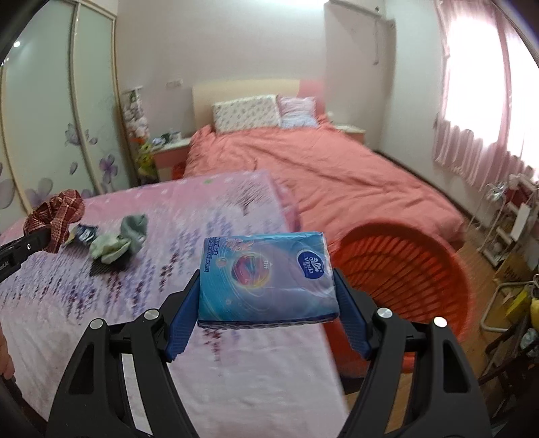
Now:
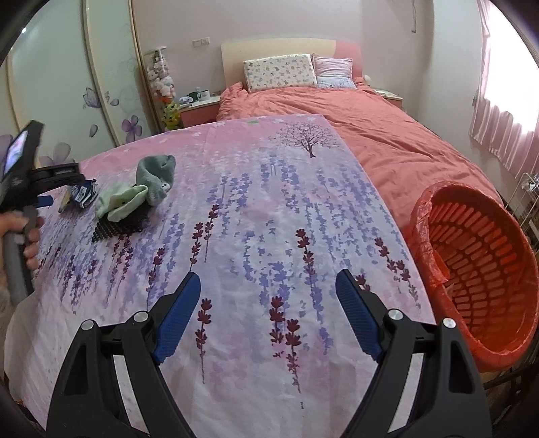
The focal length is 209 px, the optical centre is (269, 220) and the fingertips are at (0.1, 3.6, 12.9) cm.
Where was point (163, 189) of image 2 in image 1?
[140, 241]
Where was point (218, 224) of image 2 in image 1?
[176, 267]
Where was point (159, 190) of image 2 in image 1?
[138, 243]
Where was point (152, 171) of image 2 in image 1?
[132, 227]
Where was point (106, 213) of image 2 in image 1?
[99, 256]
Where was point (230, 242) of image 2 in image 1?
[183, 279]
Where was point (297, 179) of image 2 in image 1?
[230, 234]
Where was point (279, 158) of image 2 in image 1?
[221, 217]
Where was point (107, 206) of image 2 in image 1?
[101, 251]
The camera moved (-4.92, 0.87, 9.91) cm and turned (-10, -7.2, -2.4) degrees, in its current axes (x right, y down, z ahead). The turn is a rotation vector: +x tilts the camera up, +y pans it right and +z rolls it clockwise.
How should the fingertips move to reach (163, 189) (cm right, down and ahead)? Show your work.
Same point in image 1: (140, 241)
Lens distortion: too large to triangulate
Depth by eye ≈ 19.3 cm
Right of the camera ≈ -10.9 cm
Down from the camera ≈ -3.1 cm
Offset = (right, down, depth) - fingertips = (-10.9, -3.1, 19.3) - (0.1, 3.6, 12.9) = (-11.0, -6.7, 6.4) cm
Between the fingers? no
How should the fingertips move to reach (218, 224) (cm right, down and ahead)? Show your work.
Same point in image 1: (176, 267)
Lens distortion: too large to triangulate
Depth by eye ≈ 18.7 cm
Right of the camera = (x - centre x) · depth / focal length = (218 - 269) · 18.7 / 209 = -4.6 cm
Down from the camera = (y - centre y) · depth / focal length = (224 - 220) · 18.7 / 209 = 0.4 cm
Offset = (right, down, depth) - fingertips = (-4.6, 0.4, 18.7) - (0.1, 3.6, 12.9) = (-4.7, -3.2, 5.8) cm
Between the fingers? no
